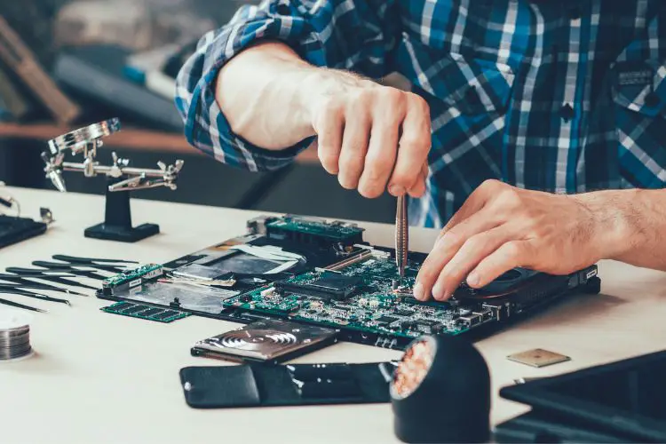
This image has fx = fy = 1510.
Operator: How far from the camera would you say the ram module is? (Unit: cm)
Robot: 111.3 centimetres
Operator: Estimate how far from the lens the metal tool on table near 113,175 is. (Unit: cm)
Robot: 134.8 centimetres
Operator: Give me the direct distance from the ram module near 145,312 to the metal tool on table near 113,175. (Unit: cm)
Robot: 26.4 centimetres
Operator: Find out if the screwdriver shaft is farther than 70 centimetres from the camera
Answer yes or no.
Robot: Yes
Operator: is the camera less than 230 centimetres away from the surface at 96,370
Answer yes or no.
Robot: Yes
